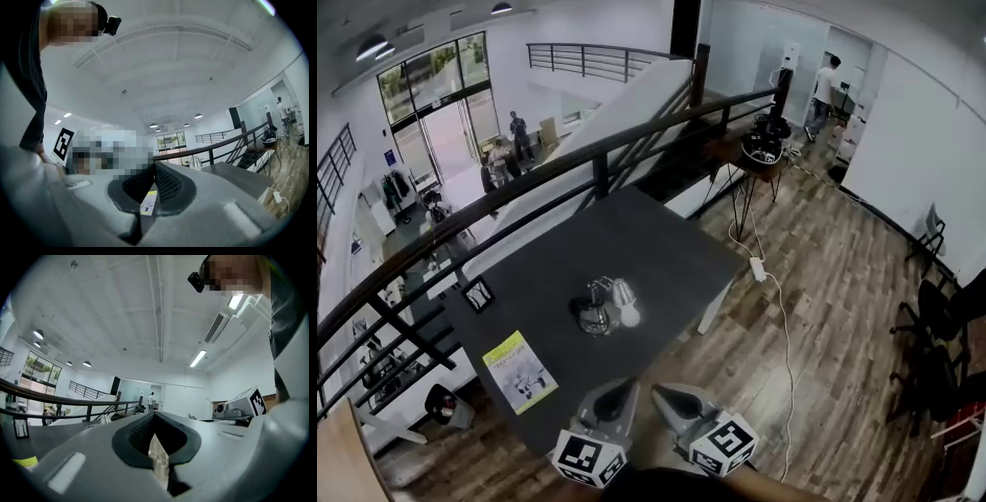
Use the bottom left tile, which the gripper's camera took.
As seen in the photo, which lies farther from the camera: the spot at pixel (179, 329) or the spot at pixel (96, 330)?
spot at pixel (96, 330)
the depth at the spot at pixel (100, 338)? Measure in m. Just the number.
2.99
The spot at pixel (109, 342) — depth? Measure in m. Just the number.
3.28
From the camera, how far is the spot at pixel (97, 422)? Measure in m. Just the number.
0.77
